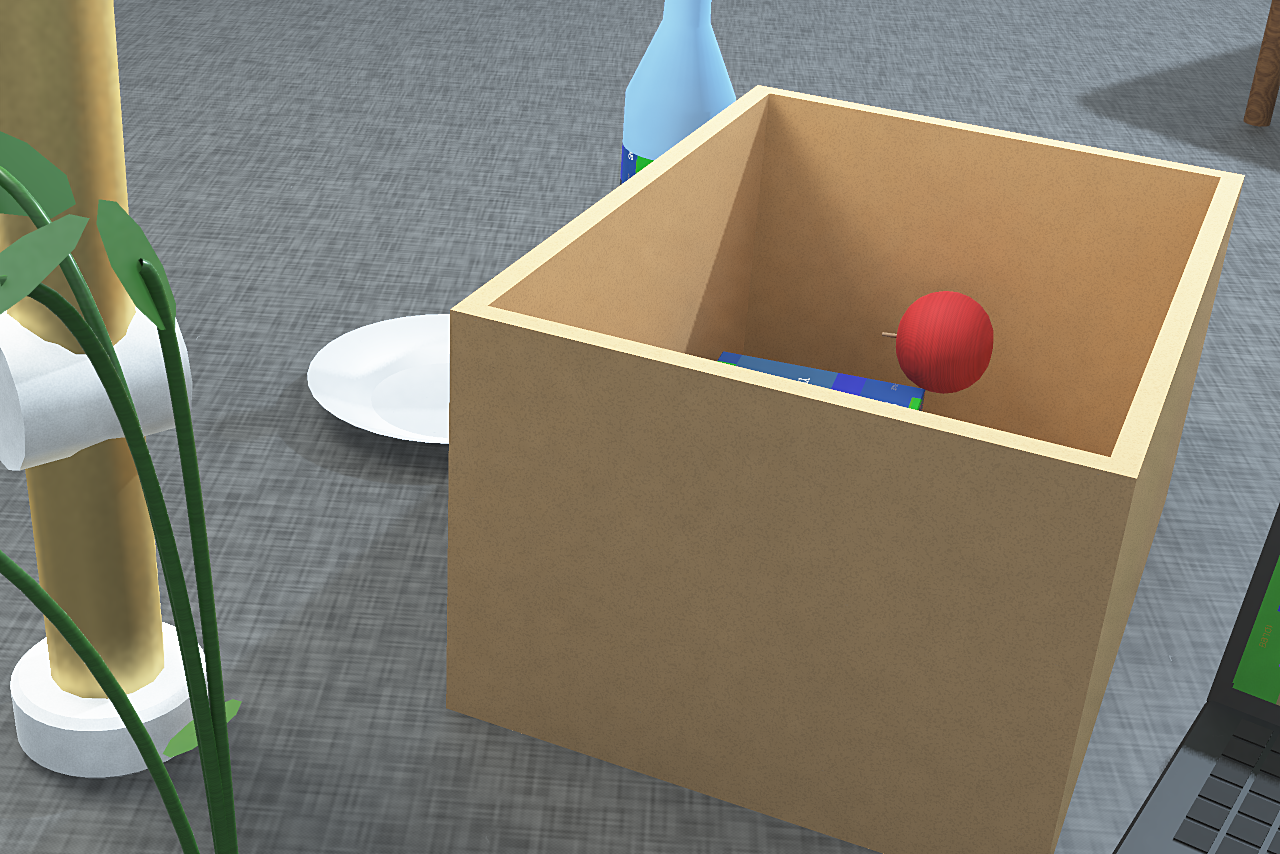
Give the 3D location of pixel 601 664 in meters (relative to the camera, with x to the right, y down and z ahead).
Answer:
(-0.018, 0.112, 0.798)

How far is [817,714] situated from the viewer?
0.759 m

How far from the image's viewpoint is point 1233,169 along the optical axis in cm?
167.9

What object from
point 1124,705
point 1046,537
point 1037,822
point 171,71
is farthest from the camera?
point 171,71

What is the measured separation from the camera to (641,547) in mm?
760

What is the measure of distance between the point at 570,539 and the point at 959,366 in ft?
1.071

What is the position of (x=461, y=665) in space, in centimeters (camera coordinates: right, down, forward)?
(-8.8, 11.8, 83.5)

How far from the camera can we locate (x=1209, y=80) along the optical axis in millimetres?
1958

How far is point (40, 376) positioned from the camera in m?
0.692

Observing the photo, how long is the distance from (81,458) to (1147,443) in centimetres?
44.5

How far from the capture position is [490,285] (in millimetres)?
773

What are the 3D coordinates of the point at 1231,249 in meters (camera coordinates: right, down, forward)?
(0.519, -0.156, 1.484)

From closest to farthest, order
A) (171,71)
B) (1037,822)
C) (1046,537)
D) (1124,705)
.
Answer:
(1046,537), (1037,822), (1124,705), (171,71)

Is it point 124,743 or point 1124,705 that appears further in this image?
point 1124,705

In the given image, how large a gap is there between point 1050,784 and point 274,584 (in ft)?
1.441

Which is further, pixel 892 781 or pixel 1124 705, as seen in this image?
pixel 1124 705

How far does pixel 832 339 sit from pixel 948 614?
16.85 inches

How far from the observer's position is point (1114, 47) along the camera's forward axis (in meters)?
2.061

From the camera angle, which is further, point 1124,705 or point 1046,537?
point 1124,705

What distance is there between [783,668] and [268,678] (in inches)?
10.87

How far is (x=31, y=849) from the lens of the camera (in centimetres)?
74.6

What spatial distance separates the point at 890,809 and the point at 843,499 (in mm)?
157

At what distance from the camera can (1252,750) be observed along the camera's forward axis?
2.760 feet
